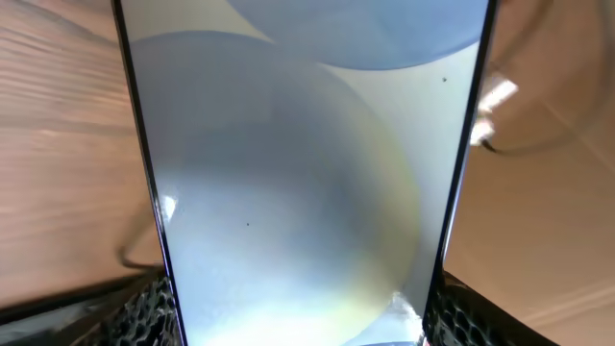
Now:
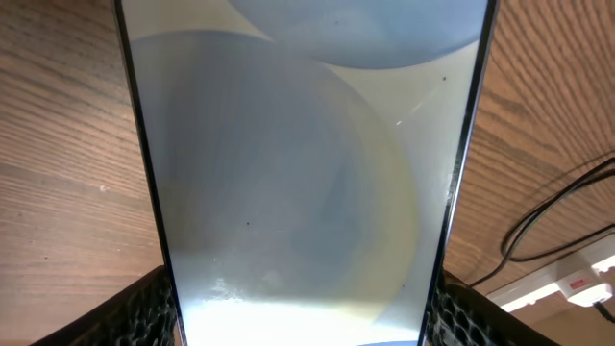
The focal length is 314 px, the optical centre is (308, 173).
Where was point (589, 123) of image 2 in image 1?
out of view
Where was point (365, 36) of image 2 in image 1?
moved
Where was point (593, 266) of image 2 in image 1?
[480, 108]
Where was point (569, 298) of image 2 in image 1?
hidden
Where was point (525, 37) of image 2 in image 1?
out of view
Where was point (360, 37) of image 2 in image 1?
moved
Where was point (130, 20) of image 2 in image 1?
on the gripper
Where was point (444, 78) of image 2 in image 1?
moved
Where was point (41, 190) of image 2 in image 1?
out of view
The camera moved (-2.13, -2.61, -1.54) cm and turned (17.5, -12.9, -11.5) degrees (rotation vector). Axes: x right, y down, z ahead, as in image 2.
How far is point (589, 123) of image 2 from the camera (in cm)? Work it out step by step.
Match in image 1: out of view, so can't triangulate
Depth by eye ~ 23.2 cm
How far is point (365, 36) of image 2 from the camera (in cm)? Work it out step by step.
Match in image 1: it moved, so can't triangulate
Depth by eye ~ 6.2 cm
